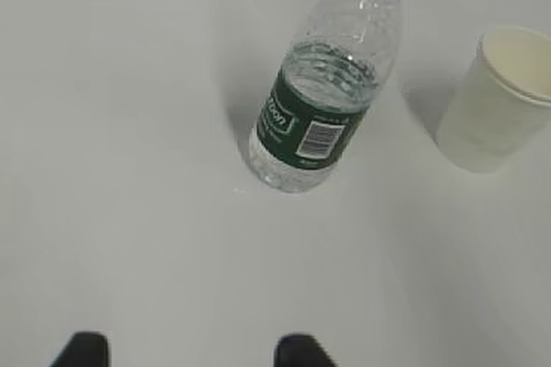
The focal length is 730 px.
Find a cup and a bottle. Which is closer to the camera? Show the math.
Cup: at (512, 96), depth ~ 45.8 cm
Bottle: at (327, 90), depth ~ 40.2 cm
Compare the depths: 40.2 < 45.8
Closer to the camera: bottle
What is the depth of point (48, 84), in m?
0.489
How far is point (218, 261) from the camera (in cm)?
42.3
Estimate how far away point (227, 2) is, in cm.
58.9
